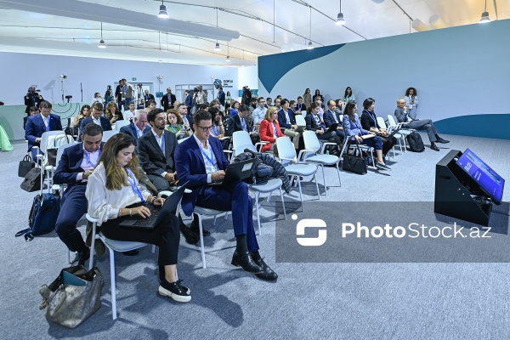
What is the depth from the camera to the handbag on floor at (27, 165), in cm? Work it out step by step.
Edge pixels: (32, 159), (18, 175)
True span parallel to the image plane ≈ 31.9 cm
Span in the image = √((32 − 18)² + (175 − 159)²) = 21 px
Focal length ≈ 360 px
Depth = focal length × true span / span in the image = 360 × 31.9 / 21 = 546.9 cm
